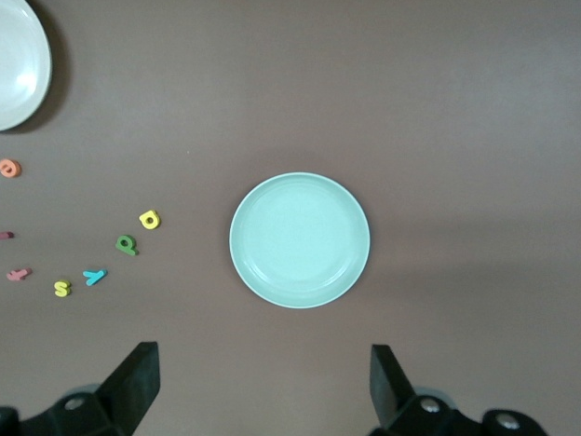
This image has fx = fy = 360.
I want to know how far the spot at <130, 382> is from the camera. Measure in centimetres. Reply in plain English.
The range from the camera to the spot at <130, 382> is 12.2 cm.
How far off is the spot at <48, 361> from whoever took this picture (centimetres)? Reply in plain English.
In camera coordinates, the spot at <48, 361> has a depth of 59.1 cm.
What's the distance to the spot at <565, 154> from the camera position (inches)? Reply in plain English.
Seen from the camera, the spot at <565, 154> lies at a depth of 19.6 in.
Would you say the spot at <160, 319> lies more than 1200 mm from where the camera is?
no
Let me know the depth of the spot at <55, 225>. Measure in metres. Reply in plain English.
From the viewpoint of this photo, the spot at <55, 225> is 0.548 m away.
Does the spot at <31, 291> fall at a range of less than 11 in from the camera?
no
